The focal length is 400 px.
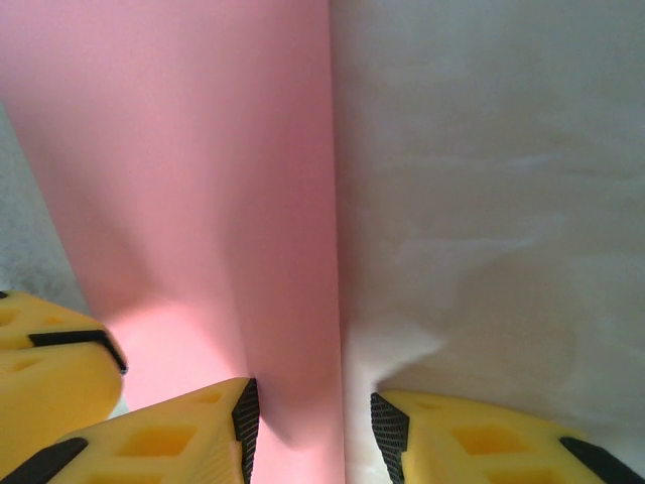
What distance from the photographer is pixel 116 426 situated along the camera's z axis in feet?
0.224

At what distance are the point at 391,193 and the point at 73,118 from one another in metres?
0.071

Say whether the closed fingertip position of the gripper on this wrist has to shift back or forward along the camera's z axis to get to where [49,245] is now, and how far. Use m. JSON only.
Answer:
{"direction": "forward", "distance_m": 0.024}

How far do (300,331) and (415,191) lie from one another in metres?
0.040

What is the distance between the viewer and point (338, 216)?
0.219 feet

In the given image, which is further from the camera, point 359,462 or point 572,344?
point 359,462

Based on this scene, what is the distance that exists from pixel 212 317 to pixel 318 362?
2.9cm

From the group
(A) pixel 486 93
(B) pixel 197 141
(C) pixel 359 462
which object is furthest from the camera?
(C) pixel 359 462

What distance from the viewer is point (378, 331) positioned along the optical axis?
7.7 centimetres

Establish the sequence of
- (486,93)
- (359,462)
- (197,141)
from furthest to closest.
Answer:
1. (359,462)
2. (197,141)
3. (486,93)

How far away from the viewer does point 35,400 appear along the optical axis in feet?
0.246

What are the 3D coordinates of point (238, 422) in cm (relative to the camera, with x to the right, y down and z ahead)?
(-1.7, 3.6, 8.1)

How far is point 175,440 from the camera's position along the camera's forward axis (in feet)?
0.231

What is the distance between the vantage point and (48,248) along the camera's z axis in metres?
0.118

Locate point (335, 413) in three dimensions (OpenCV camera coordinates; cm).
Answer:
(0.3, 3.9, 9.2)

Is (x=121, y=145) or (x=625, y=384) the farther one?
(x=121, y=145)

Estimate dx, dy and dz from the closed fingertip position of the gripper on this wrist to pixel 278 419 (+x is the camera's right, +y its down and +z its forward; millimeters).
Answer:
(-12, 10, 11)

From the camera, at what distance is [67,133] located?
88 millimetres

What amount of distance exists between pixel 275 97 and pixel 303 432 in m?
0.081

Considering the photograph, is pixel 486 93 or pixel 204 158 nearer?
pixel 486 93

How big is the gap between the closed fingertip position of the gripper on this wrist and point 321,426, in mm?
9

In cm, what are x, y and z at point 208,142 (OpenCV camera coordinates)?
(-2.1, -1.9, 7.2)

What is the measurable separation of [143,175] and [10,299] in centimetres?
5.8

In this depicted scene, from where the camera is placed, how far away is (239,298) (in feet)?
0.288

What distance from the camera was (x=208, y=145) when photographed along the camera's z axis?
2.83 inches

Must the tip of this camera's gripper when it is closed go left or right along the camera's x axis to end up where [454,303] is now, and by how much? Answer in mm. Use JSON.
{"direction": "right", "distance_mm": 22}

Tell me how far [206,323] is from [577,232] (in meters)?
0.080
